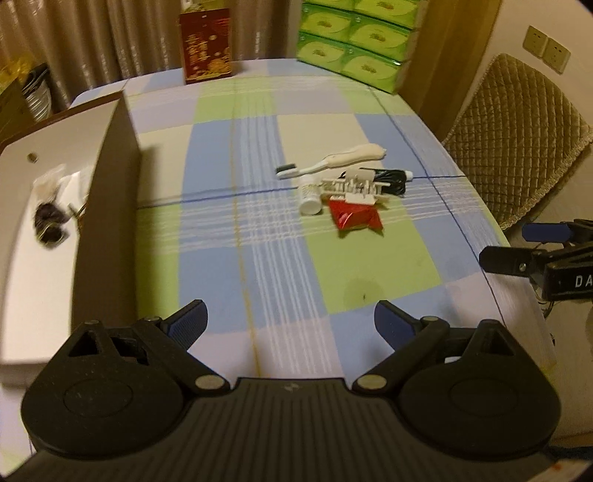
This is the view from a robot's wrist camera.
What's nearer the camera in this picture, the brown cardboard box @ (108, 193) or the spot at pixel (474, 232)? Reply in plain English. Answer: Of the brown cardboard box @ (108, 193) and the spot at pixel (474, 232), the lower depth value goes to the brown cardboard box @ (108, 193).
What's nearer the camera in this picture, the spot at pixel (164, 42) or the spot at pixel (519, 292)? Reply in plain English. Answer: Of the spot at pixel (164, 42) and the spot at pixel (519, 292), the lower depth value goes to the spot at pixel (519, 292).
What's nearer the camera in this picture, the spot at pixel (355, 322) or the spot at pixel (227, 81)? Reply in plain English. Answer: Of the spot at pixel (355, 322) and the spot at pixel (227, 81), the lower depth value goes to the spot at pixel (355, 322).
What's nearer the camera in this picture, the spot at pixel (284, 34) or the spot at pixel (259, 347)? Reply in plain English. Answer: Of the spot at pixel (284, 34) and the spot at pixel (259, 347), the lower depth value goes to the spot at pixel (259, 347).
